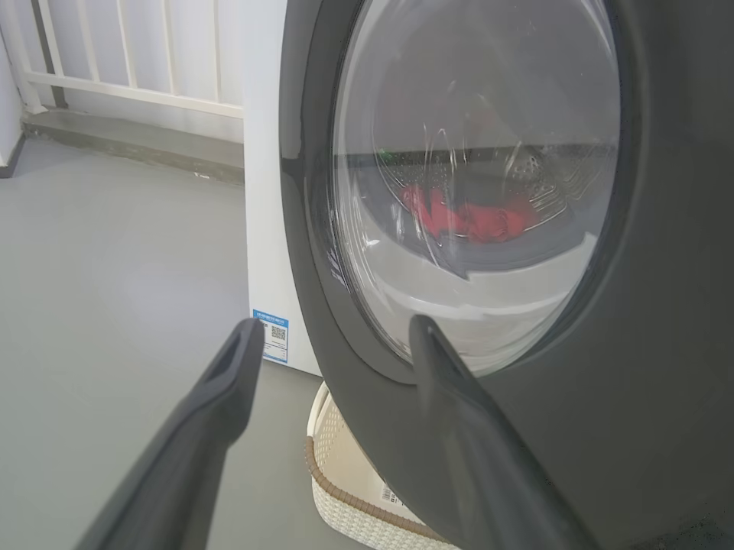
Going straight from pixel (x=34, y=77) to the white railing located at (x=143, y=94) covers 466mm.
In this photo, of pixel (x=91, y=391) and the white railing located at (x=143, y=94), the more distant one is the white railing located at (x=143, y=94).
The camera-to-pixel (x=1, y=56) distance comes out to 1193mm.
